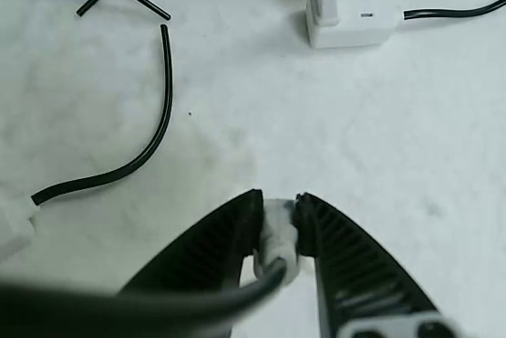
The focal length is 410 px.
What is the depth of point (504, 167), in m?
0.234
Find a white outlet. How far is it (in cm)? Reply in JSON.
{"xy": [357, 19], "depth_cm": 23.0}
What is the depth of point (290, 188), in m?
0.218
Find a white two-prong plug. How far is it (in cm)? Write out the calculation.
Pixel: (276, 238)
Endpoints: (260, 242), (297, 242)
Apparent size = 297 − 260 = 37 px
Physical size ≈ 1.1 cm
Distance from the camera = focal length × physical size ÷ apparent size = 410 × 1.1 ÷ 37 = 12.2 cm
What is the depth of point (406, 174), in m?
0.227
